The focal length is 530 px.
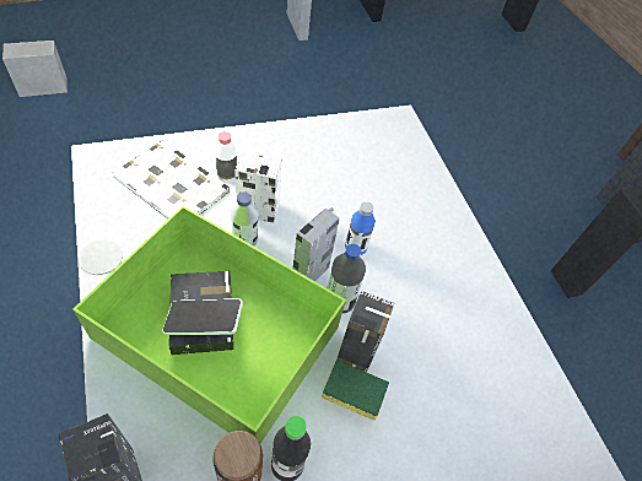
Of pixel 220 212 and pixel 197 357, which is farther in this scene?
pixel 220 212

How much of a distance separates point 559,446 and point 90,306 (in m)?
0.936

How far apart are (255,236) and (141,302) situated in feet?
0.924

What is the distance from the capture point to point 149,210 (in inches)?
49.03

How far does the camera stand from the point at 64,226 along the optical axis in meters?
2.212

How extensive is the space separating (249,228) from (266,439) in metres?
0.438

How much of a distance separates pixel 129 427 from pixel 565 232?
217.6cm

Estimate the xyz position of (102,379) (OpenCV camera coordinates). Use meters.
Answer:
(-0.415, 0.264, 1.000)

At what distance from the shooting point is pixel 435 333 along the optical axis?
1.132 metres

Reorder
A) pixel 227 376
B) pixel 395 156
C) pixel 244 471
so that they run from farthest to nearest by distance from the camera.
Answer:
pixel 395 156 > pixel 227 376 > pixel 244 471

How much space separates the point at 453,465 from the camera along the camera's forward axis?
0.972m

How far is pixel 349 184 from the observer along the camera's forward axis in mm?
1360

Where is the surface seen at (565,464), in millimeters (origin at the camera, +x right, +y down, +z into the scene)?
(467, 428, 995)

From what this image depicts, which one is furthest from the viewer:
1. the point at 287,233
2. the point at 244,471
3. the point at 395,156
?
the point at 395,156

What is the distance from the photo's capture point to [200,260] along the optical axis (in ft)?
3.855

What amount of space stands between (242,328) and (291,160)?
50.1cm

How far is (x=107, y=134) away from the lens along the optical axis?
100.18 inches

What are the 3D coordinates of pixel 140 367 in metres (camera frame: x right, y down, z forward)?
(-0.336, 0.237, 0.983)

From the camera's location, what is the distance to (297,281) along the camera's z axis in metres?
1.064

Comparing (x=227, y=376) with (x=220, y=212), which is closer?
(x=227, y=376)

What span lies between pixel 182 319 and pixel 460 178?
1.923 metres

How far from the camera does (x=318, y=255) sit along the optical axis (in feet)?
3.568

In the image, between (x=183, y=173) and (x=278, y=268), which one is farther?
(x=183, y=173)
